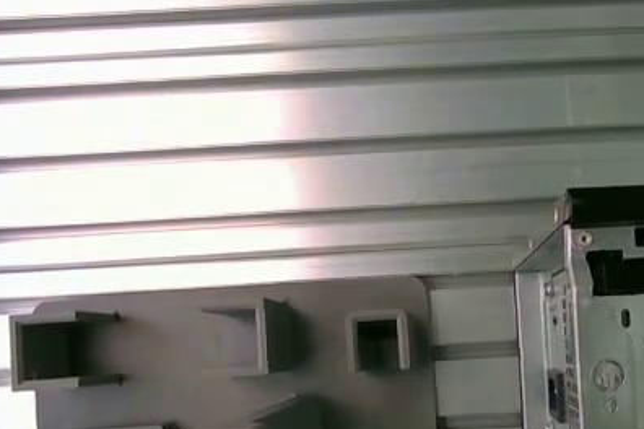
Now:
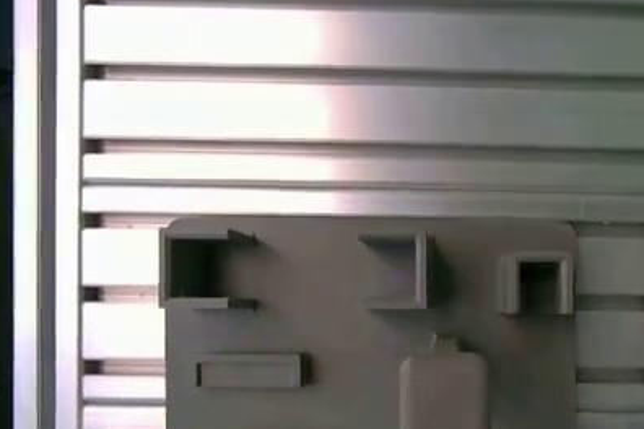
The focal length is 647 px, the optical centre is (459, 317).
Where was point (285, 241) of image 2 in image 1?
[148, 315]
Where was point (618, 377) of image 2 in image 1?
[482, 424]
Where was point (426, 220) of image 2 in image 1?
[282, 285]
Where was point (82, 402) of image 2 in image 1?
out of view
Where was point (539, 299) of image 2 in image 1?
[387, 355]
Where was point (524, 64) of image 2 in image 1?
[367, 130]
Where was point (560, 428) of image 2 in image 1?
out of view
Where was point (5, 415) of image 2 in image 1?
out of view
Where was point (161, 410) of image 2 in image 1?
out of view
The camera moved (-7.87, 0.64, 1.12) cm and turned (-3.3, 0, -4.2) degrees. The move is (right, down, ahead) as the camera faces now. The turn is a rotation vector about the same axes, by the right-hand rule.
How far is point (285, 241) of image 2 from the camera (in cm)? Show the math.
Same point in image 1: (148, 315)
Lens distortion: small
Corrected for the turn = (148, 315) rotated by (3.3, 0, 4.2) degrees = (149, 255)
Parallax in x = 149 − 285 = -136 px
Pixels from centre = 149 − 459 = -310 px
Depth = (focal length × move right − pixels from centre × move ahead) ÷ parallax = (647 × (-7.87) − (-310) × 1.12) ÷ (-136) = (-5091.89 − (-347.2)) ÷ (-136) = -4744.69 ÷ (-136) = 34.9 cm
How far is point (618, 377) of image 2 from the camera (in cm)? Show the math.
Same point in image 1: (482, 424)
Lens distortion: small
Corrected for the turn = (482, 424) rotated by (3.3, 0, 4.2) degrees = (475, 387)
Parallax in x = 475 − 618 = -143 px
Pixels from centre = 475 − 459 = 16 px
Depth = (focal length × move right − pixels from centre × move ahead) ÷ parallax = (647 × (-7.87) − 16 × 1.12) ÷ (-143) = (-5091.89 − 17.92) ÷ (-143) = -5109.81 ÷ (-143) = 35.7 cm
